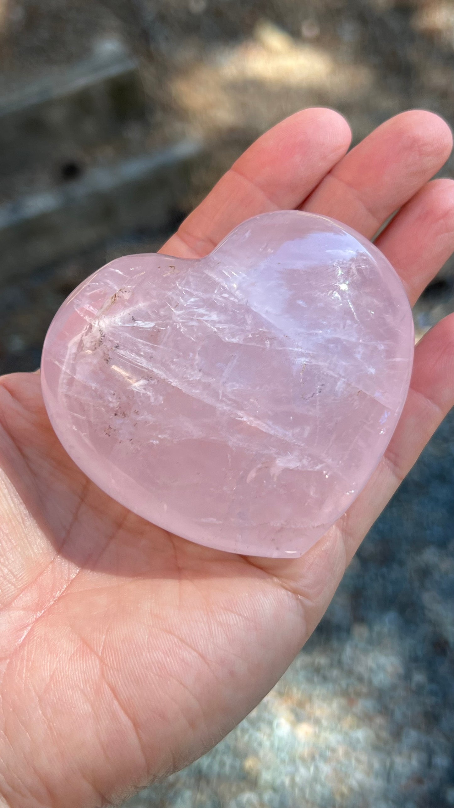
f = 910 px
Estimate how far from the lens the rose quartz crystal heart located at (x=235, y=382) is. 203 mm
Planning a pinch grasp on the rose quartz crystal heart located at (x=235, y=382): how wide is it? 84 mm
